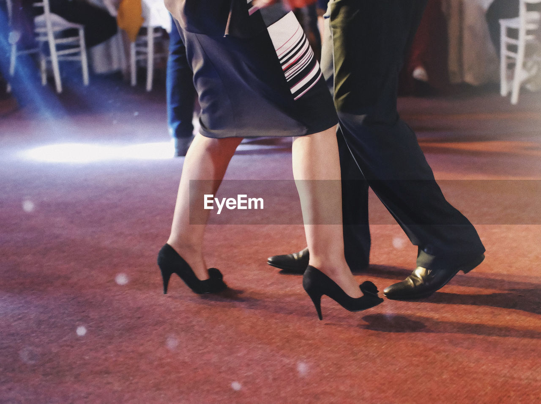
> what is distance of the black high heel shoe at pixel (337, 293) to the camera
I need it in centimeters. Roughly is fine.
about 240 cm
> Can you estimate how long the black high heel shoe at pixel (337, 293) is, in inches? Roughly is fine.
about 8 in
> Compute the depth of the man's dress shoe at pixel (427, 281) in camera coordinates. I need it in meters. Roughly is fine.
about 2.55 m
